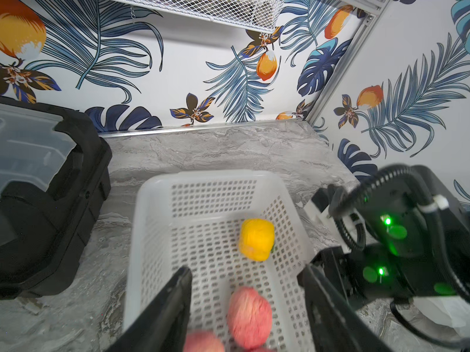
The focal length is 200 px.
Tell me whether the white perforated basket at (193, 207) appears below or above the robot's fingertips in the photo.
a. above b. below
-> a. above
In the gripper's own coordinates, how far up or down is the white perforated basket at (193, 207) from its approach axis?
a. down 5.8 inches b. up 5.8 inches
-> a. down 5.8 inches
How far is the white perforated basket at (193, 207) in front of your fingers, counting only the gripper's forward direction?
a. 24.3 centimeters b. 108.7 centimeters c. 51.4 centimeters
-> a. 24.3 centimeters
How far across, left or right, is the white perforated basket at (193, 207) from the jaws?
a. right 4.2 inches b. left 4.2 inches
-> b. left 4.2 inches
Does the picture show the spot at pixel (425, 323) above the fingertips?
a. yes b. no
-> b. no
